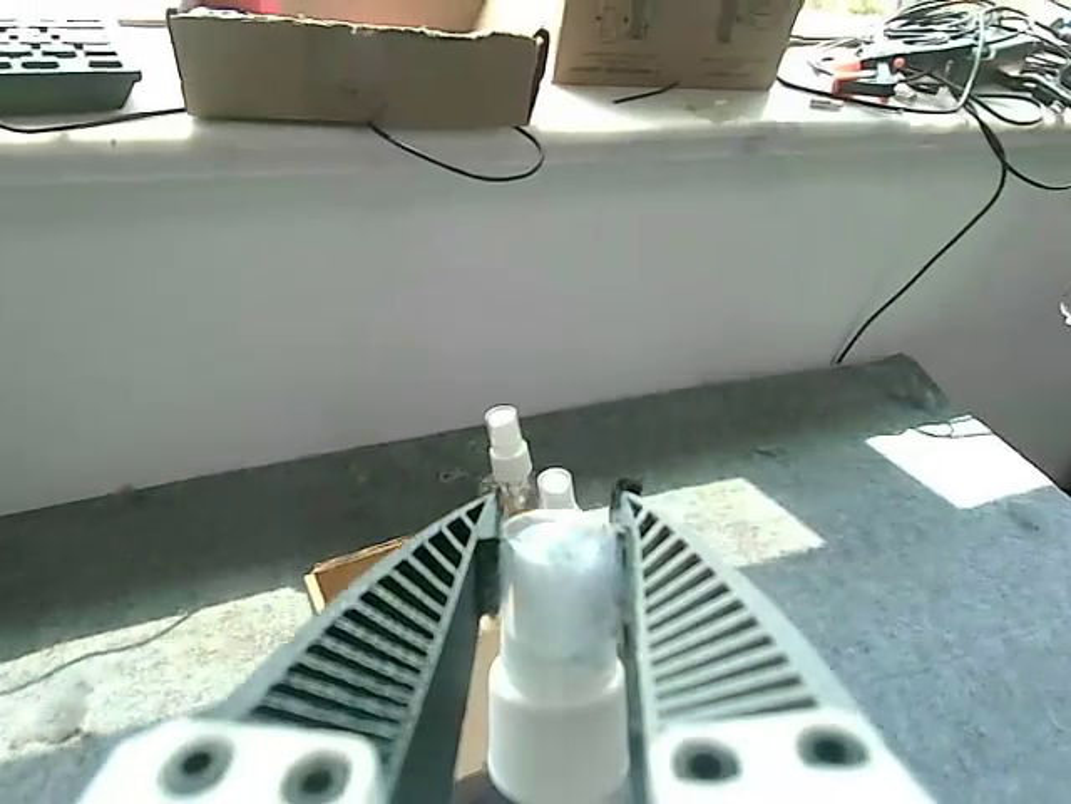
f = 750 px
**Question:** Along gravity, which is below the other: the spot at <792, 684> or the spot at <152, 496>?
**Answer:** spot at <152, 496>

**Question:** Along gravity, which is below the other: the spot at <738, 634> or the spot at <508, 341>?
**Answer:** spot at <508, 341>

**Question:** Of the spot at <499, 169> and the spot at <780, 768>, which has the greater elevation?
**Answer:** spot at <780, 768>

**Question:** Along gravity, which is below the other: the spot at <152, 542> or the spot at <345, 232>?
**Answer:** spot at <152, 542>

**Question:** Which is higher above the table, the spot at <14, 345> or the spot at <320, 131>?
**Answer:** spot at <320, 131>

